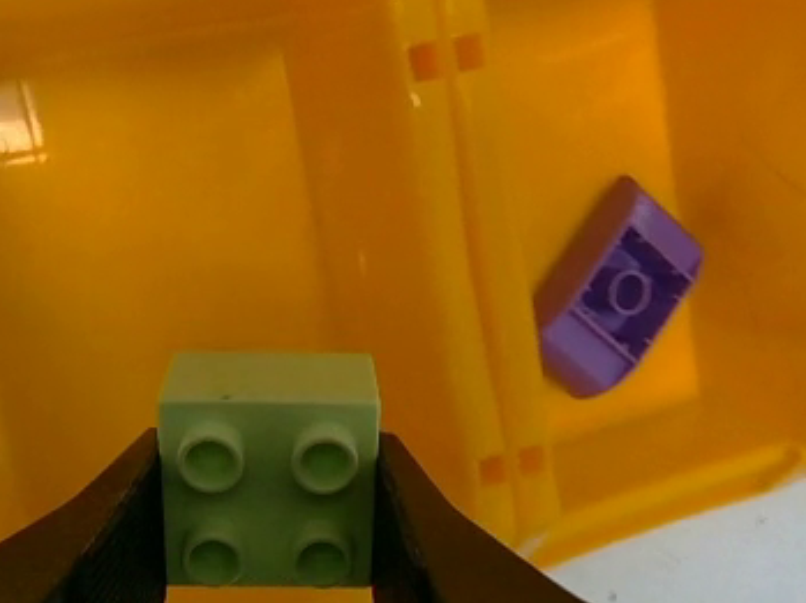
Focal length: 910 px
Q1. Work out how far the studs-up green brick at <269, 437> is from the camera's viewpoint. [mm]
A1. 124 millimeters

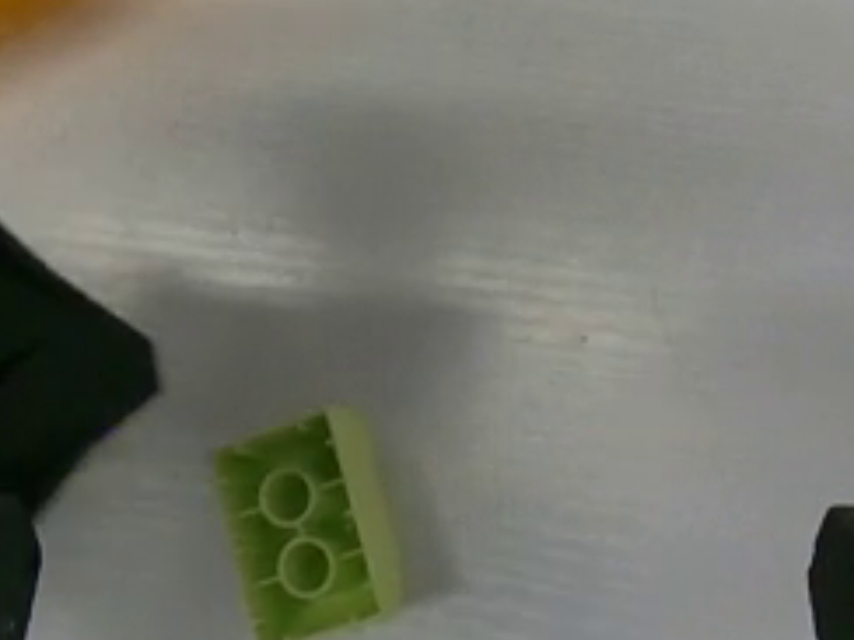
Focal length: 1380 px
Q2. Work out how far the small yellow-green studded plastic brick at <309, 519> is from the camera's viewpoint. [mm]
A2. 298 millimeters

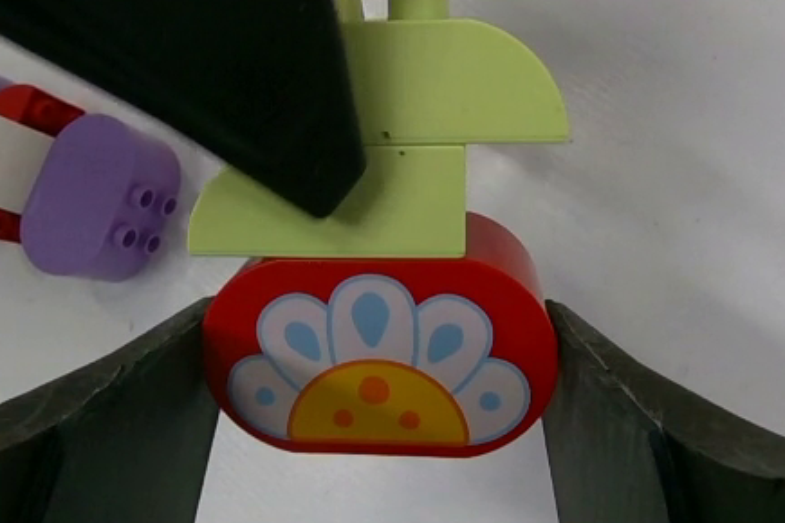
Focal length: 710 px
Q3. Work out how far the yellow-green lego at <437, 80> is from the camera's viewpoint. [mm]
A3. 110 millimeters

